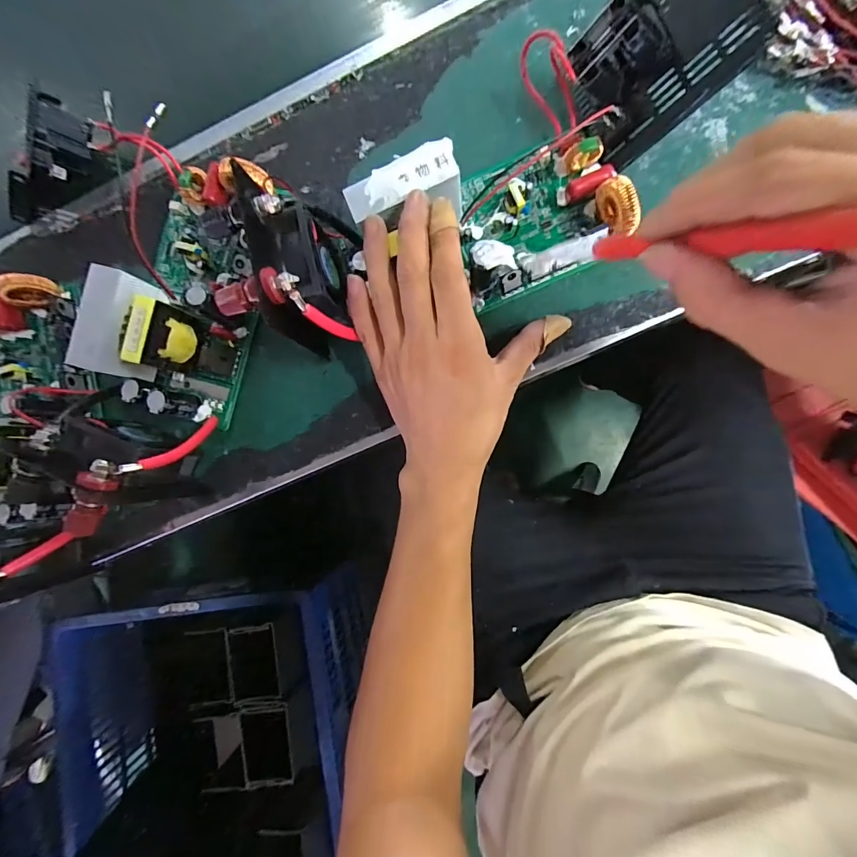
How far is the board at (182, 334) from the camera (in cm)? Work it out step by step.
Opposite edges: (74, 324), (237, 356)
Physical size: about 12.0 cm
Size in pixels = sqrt((237 - 74)^2 + (356 - 324)^2) = 166 px
Focal length: about 400 px
Distance = focal length * physical size / size in pixels = 400 * 12.0 / 166 = 28.9 cm
